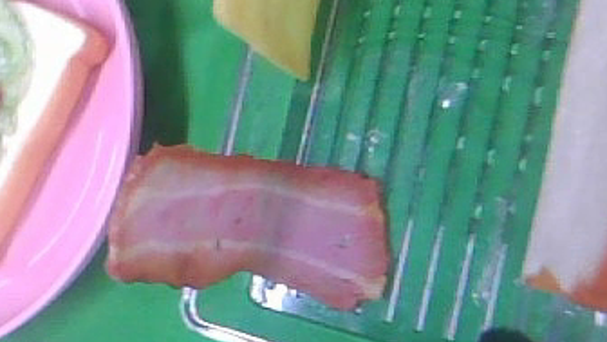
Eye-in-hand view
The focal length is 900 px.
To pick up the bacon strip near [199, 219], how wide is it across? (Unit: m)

Approximately 0.041 meters.

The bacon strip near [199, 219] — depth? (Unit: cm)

About 28.8 centimeters from the camera.

